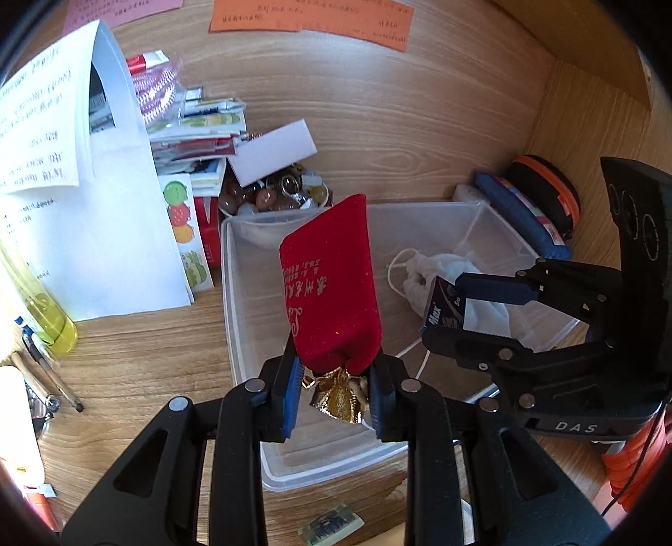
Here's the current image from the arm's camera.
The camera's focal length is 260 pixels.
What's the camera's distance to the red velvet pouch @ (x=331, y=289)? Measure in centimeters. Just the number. 8.5
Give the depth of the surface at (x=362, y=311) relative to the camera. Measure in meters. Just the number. 0.081
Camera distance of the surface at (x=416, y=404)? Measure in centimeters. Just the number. 6.6
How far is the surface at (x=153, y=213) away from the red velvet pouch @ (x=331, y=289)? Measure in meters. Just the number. 0.133
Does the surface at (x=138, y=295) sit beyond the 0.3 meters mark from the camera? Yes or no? no
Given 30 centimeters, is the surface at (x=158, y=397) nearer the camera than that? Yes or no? yes
